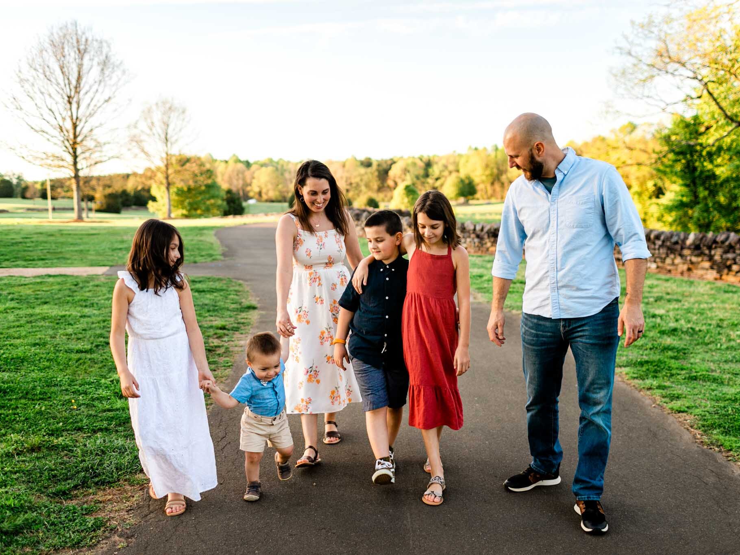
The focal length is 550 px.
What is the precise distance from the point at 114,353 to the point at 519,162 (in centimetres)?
249

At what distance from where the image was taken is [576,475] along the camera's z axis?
315cm

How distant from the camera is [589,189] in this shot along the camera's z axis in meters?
3.02

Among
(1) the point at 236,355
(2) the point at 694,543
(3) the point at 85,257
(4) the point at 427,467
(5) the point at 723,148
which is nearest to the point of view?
(2) the point at 694,543

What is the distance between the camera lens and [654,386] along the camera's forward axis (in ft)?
17.7

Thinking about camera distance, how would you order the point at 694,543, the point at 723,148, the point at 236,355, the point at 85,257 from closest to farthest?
the point at 694,543 < the point at 236,355 < the point at 85,257 < the point at 723,148

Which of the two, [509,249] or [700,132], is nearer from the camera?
[509,249]

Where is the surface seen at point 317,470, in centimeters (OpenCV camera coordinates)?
(-36, 130, 374)

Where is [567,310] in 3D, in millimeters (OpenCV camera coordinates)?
(1115, 186, 3095)

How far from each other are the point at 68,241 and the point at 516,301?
1514 cm

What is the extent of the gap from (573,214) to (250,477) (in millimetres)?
2446

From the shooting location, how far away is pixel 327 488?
3.46 m

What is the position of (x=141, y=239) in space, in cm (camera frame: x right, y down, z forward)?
(-130, -22, 316)

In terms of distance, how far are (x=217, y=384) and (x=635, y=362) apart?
15.0ft

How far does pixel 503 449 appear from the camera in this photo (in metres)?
4.05

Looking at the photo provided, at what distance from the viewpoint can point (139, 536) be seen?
2919 mm

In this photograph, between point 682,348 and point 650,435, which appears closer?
point 650,435

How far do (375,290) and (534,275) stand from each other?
3.23 feet

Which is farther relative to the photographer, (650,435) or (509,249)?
(650,435)

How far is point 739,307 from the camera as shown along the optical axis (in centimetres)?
900

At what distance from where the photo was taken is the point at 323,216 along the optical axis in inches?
155

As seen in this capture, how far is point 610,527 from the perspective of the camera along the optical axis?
3.03 metres

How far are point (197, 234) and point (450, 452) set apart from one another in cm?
2219
